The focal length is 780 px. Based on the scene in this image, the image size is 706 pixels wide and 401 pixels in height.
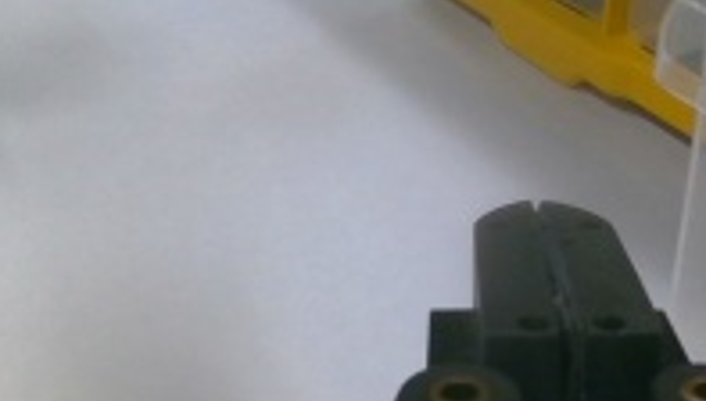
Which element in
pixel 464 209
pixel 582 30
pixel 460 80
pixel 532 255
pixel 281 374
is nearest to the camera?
pixel 532 255

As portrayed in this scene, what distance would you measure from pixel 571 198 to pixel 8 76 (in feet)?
0.822

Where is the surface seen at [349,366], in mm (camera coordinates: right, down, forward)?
(0, 43, 202)

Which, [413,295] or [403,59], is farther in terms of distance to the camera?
[403,59]

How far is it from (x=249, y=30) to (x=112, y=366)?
0.205m

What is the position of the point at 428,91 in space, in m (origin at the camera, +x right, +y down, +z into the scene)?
(0.031, -0.044, 0.314)

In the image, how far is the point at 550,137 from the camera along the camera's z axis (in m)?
0.277

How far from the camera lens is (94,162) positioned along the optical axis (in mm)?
296

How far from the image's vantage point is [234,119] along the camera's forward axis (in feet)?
1.022

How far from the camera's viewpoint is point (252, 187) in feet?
0.894

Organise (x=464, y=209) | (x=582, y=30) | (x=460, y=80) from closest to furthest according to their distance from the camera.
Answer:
(x=464, y=209) → (x=582, y=30) → (x=460, y=80)

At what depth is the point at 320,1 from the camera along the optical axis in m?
0.398

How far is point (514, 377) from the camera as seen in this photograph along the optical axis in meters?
0.077

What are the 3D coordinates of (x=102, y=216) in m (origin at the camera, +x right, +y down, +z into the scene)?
(-0.080, 0.005, 0.268)

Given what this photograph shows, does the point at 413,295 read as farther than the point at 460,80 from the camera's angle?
No

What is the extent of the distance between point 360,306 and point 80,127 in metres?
0.156

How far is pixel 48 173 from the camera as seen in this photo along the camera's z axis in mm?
293

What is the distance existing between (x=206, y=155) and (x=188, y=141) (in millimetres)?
15

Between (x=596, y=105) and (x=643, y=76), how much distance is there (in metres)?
0.029

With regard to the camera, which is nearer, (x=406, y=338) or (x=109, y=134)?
(x=406, y=338)

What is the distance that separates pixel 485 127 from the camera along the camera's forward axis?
28.8 cm

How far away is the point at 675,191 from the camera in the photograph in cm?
24.4

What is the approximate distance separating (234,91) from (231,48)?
0.138 feet
